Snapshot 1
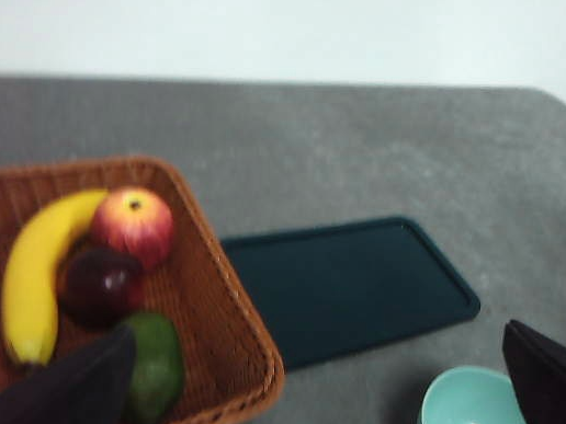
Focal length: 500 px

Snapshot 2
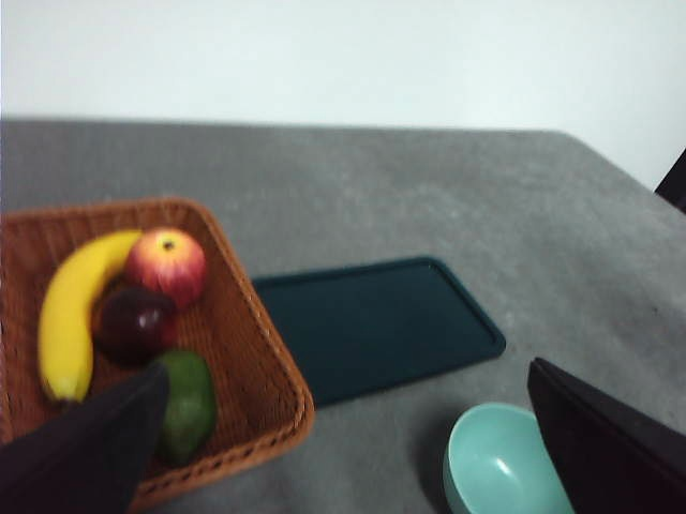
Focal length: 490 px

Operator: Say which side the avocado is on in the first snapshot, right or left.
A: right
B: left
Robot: B
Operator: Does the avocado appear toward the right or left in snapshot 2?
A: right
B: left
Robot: B
